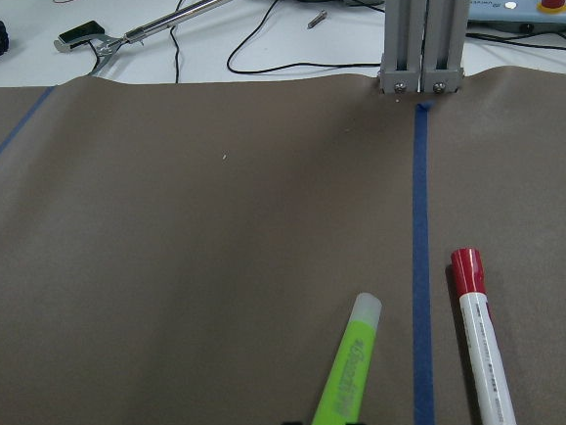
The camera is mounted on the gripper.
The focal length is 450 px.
The point at column 372, row 414 or the point at column 281, row 191, farther from camera?
point at column 281, row 191
The point at column 58, row 278 from the point at column 407, row 8, distance (centimeters)?
32.9
Say the depth of the point at column 58, row 278. (in centimeters)
33.0
Next: the point at column 247, row 312 or the point at column 275, row 184, which is closer to the camera?
point at column 247, row 312
